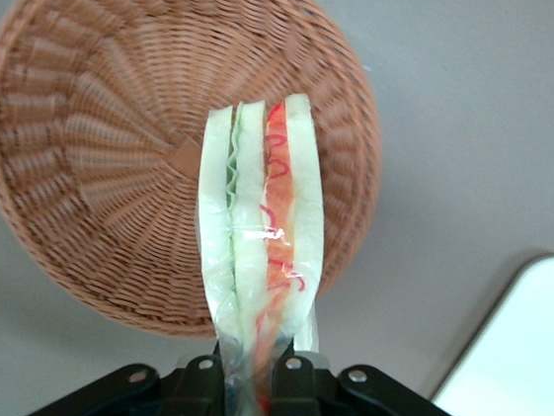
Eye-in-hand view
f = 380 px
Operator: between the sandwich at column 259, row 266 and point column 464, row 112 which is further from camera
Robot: point column 464, row 112
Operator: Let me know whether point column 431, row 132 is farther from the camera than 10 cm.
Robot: yes
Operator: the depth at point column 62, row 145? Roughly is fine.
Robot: 32 cm
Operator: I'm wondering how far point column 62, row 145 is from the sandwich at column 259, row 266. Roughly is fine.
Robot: 27 cm
